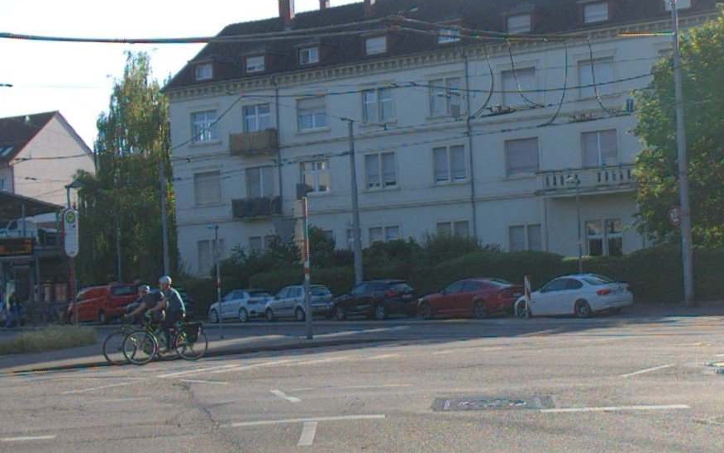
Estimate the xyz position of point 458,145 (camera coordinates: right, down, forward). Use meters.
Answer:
(5.23, -4.17, 72.26)

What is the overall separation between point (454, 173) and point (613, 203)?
9.50m

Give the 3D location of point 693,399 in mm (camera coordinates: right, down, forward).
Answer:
(3400, 1695, 13474)

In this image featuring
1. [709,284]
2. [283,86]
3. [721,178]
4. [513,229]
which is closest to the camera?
[709,284]

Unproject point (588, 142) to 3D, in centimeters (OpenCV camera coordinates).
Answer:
(1167, -412, 6818)

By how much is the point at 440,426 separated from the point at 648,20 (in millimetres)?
56605

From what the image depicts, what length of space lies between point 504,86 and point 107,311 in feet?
77.8

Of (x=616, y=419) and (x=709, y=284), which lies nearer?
(x=616, y=419)

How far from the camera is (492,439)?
11.2 metres

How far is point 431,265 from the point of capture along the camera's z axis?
56.0 meters

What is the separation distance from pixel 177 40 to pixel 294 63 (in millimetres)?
47957

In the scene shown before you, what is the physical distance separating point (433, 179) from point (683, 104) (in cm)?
2529

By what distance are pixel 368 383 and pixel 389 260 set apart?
42451mm

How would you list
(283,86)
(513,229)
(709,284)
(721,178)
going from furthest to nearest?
(283,86), (513,229), (721,178), (709,284)

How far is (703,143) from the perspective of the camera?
160 ft

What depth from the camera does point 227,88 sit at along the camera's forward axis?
80.7 meters

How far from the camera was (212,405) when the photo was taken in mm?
14989

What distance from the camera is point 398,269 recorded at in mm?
57205

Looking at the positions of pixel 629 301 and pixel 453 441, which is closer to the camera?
pixel 453 441

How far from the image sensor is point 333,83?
76.7m

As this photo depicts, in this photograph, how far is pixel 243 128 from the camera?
263ft

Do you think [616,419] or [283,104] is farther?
[283,104]

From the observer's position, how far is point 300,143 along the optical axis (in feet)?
256
